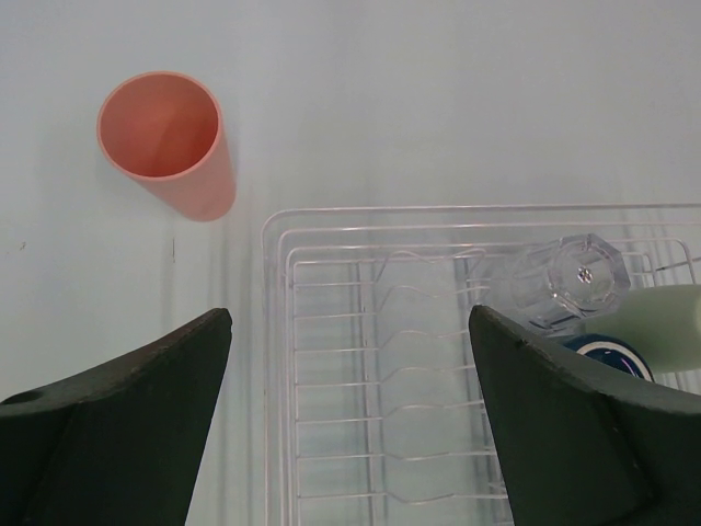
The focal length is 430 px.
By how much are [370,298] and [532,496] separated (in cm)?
31.6

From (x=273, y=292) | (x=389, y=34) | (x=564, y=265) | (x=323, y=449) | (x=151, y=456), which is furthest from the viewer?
(x=389, y=34)

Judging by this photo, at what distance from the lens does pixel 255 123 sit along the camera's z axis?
44.5cm

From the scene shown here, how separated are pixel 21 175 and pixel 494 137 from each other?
1.582 ft

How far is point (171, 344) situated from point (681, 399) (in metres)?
0.106

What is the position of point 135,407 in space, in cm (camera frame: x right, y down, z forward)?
(-4.4, 2.8, 8.5)

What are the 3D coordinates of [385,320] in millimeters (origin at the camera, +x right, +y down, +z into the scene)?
(29, 52, 409)

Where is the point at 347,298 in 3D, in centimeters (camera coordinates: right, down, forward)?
(-0.6, 3.1, 41.1)

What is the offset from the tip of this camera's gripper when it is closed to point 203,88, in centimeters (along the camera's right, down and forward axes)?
(-10.9, -14.8, 16.1)

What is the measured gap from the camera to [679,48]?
1.681 ft

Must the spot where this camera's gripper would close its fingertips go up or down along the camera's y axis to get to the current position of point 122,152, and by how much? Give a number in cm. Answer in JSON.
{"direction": "up", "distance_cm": 10.3}

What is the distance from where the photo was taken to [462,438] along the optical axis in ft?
1.278

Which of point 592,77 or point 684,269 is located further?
point 592,77

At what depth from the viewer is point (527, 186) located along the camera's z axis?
1.488 feet

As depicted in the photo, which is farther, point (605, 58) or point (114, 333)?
point (605, 58)

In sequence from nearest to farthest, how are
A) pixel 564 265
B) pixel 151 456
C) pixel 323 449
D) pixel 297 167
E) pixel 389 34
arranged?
pixel 151 456 → pixel 564 265 → pixel 323 449 → pixel 297 167 → pixel 389 34

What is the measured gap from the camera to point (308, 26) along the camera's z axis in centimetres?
47.8

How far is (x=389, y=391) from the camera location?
0.394 metres

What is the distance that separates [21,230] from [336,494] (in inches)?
14.97

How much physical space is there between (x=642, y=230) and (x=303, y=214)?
35.9cm

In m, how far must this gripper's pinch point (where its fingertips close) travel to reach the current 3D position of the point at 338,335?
0.258

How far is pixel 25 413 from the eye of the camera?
6.1cm

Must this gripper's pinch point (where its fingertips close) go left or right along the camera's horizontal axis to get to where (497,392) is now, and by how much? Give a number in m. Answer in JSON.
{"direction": "right", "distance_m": 0.043}

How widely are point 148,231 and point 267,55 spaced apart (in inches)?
9.05

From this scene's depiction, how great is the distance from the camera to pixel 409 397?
395mm

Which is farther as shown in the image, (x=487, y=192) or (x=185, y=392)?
(x=487, y=192)

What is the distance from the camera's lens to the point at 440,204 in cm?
44.1
